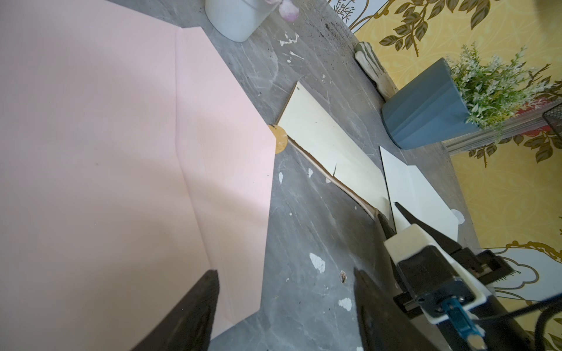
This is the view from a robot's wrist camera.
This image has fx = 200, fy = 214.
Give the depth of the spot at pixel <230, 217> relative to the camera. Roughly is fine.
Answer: 6 inches
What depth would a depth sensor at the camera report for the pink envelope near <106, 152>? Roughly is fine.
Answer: 4 inches
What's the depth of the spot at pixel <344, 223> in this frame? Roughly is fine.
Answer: 9 inches
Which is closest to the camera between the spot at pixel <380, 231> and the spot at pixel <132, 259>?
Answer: the spot at pixel <132, 259>
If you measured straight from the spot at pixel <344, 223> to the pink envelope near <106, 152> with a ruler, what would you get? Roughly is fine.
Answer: 8 inches
